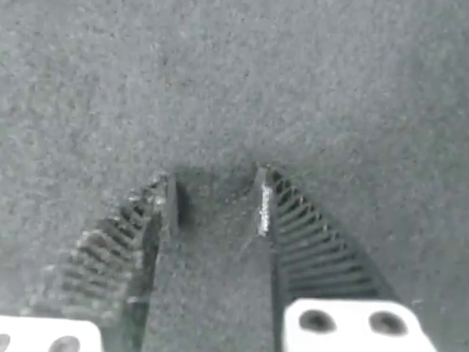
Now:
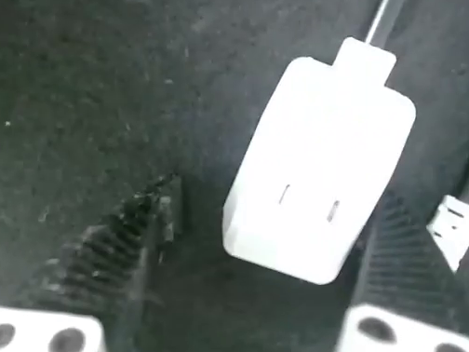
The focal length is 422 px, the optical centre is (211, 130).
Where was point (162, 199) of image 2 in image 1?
moved
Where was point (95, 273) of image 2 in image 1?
on the gripper
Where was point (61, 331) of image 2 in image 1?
on the gripper
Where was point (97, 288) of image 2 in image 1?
on the gripper
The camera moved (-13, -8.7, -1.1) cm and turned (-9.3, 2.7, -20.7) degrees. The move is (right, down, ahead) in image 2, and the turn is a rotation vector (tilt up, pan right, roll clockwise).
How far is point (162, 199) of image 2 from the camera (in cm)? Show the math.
Same point in image 1: it moved, so can't triangulate
Depth: about 10.6 cm
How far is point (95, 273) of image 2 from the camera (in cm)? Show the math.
Same point in image 1: it moves with the camera, so can't triangulate
Depth: about 8.9 cm
